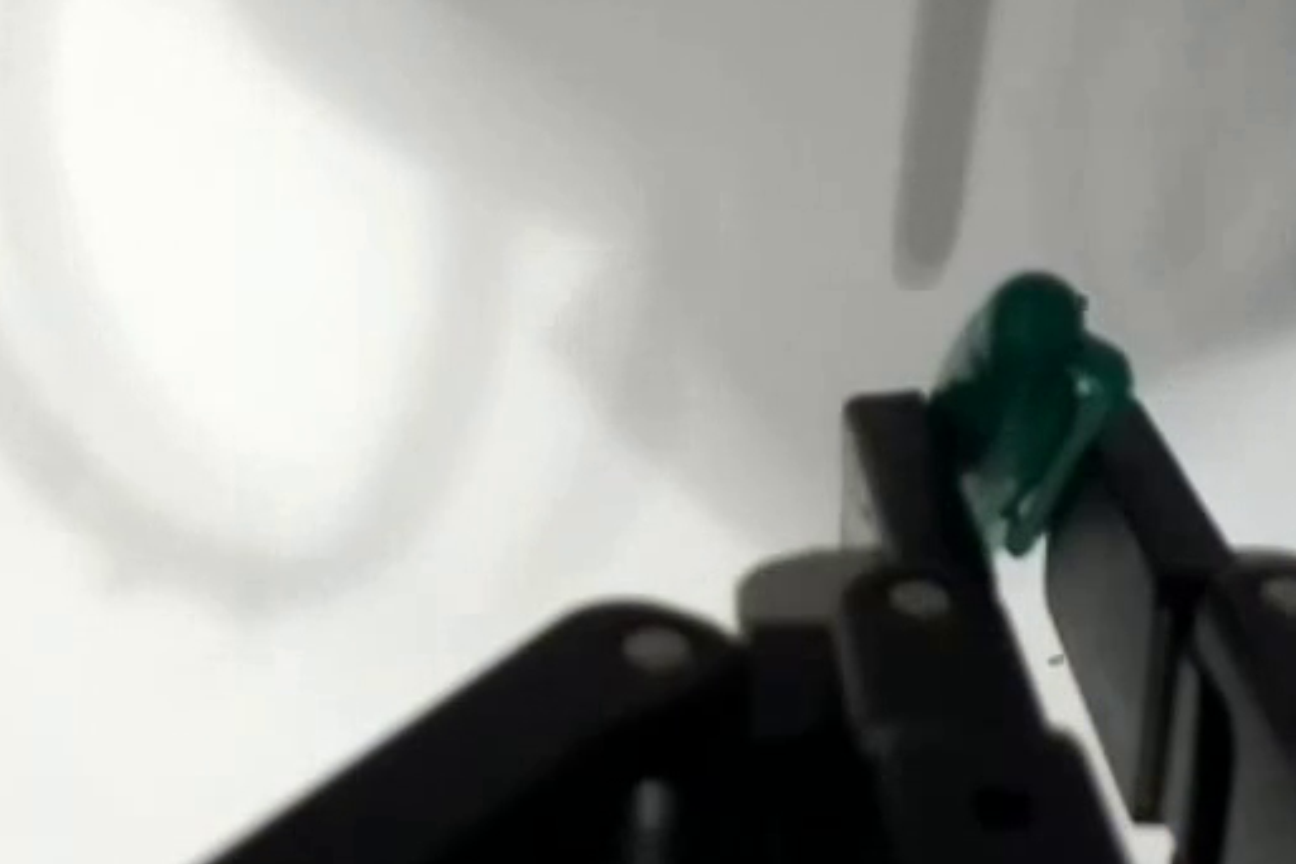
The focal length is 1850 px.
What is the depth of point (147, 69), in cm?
29.2
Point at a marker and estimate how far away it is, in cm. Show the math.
Position in the image: (1032, 400)
Endpoints: (946, 360), (1093, 455)
Apparent size = √((1093 - 946)² + (455 - 360)²) = 175 px
Real size ≈ 1.5 cm
Depth = focal length · real size / apparent size = 1850 · 1.5 / 175 = 15.9 cm
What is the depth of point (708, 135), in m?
0.306
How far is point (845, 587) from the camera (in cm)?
13.2
